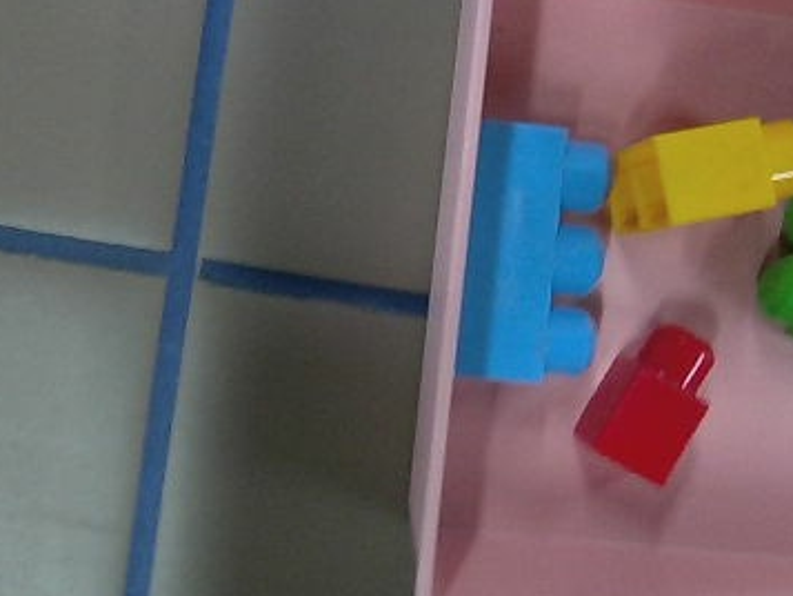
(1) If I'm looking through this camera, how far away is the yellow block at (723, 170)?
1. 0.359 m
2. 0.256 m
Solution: 1.
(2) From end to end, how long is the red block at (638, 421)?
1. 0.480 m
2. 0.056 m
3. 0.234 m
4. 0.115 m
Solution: 2.
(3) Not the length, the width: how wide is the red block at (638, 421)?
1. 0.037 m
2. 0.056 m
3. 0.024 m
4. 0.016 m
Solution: 1.
